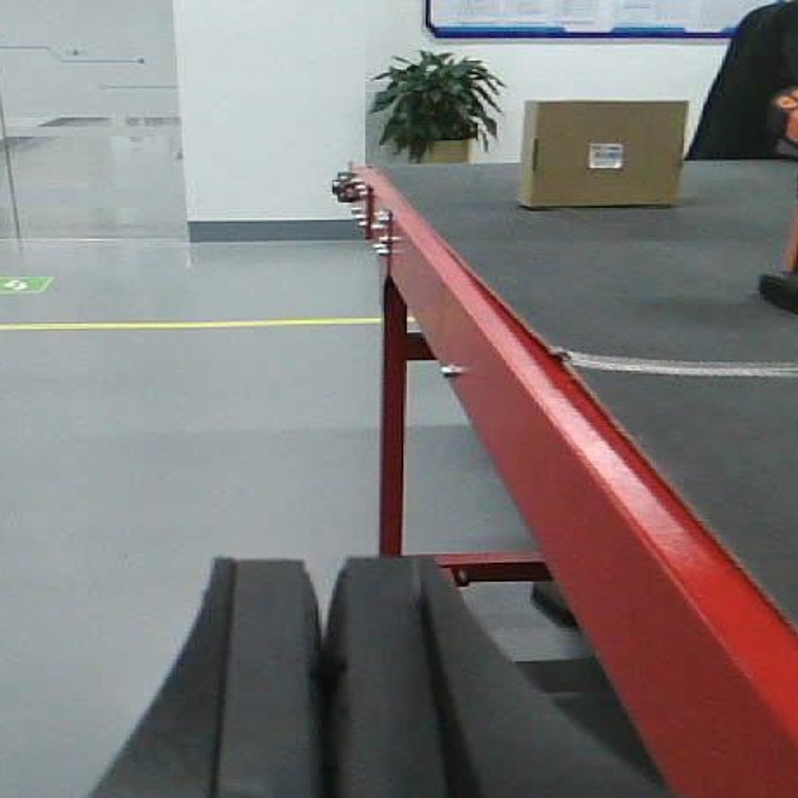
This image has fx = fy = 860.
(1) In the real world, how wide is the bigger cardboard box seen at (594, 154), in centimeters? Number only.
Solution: 15.2
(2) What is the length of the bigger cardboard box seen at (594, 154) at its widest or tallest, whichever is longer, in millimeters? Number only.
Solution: 234
